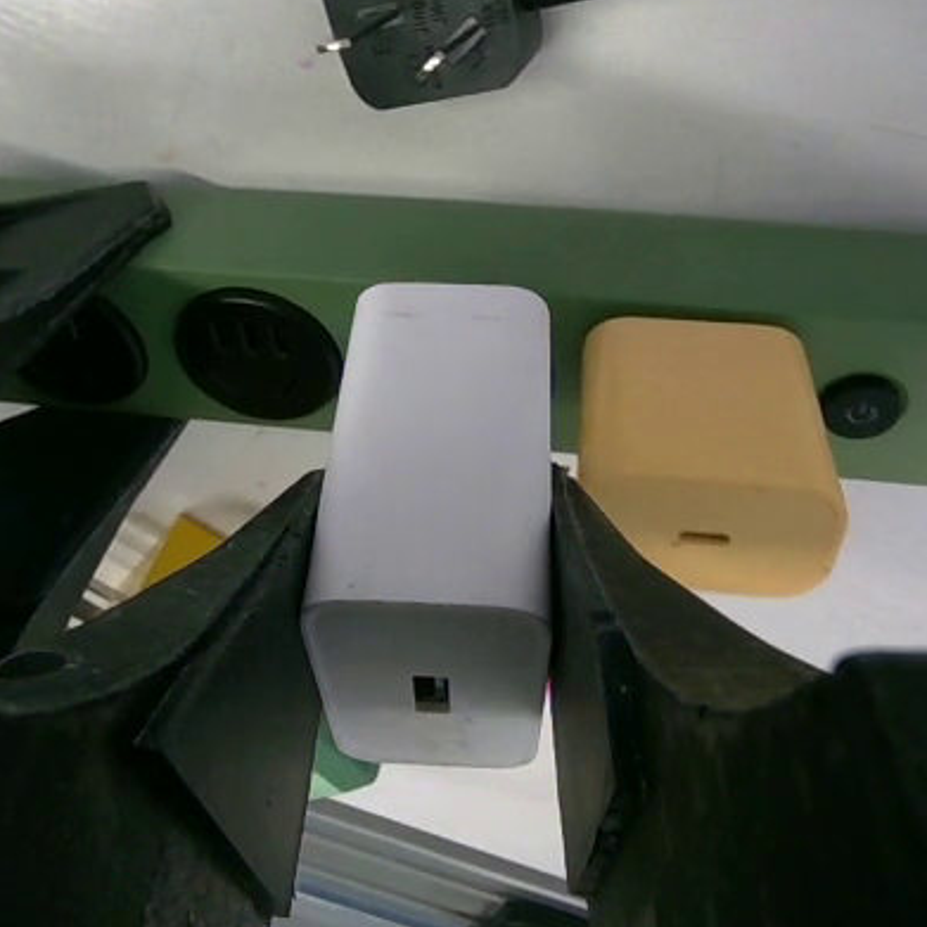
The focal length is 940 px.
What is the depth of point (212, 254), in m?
0.190
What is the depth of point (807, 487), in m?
0.143
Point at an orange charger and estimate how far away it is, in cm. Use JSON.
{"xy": [707, 449], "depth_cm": 14.9}
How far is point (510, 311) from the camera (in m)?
0.145
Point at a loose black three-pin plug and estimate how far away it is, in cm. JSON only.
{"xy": [425, 20], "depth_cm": 16.4}
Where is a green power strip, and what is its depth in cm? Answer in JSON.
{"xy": [641, 276], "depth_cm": 18.0}
